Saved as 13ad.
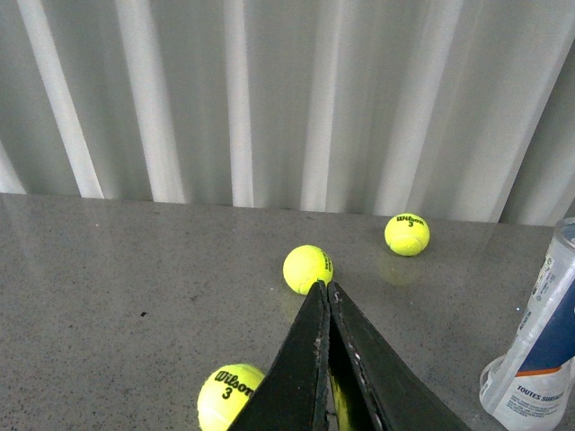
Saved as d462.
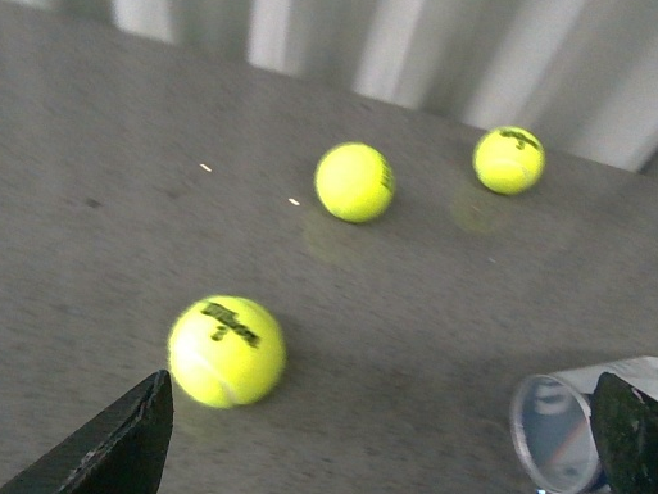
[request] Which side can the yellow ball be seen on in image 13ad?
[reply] right
